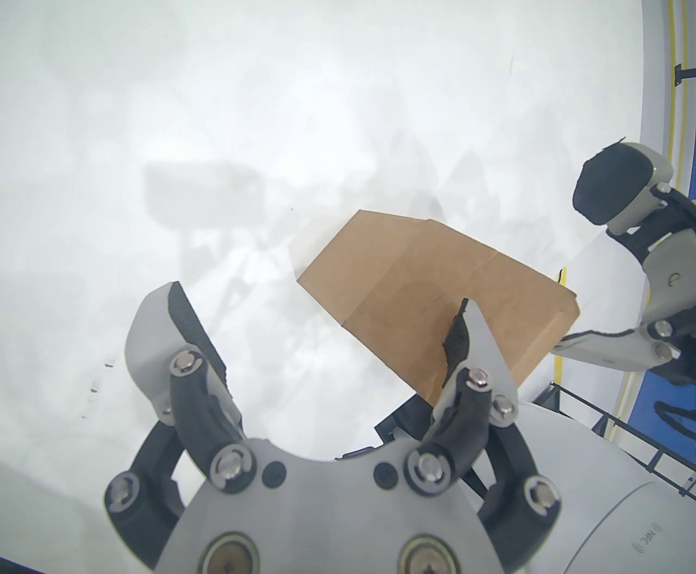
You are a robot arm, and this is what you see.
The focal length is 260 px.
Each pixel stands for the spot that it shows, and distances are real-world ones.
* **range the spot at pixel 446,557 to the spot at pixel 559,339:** 11.3 cm
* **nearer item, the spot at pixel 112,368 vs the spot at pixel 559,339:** the spot at pixel 559,339
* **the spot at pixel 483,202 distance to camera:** 27.4 cm
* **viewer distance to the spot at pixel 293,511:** 5.1 cm
